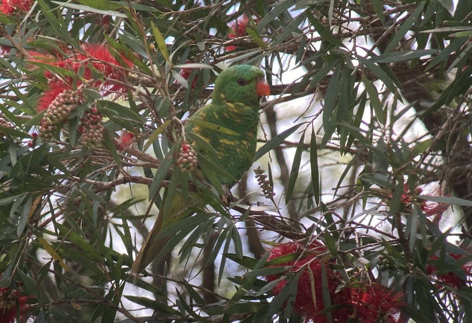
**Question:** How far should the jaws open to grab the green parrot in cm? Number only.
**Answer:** 8.0

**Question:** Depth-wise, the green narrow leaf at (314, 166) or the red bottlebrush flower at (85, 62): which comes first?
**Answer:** red bottlebrush flower

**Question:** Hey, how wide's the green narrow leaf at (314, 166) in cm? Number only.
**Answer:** 0.7

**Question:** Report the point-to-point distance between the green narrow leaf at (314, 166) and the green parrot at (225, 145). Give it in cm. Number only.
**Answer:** 10.6

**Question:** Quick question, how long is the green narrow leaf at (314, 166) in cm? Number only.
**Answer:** 7.9

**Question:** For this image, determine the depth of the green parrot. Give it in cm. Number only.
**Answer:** 73.1

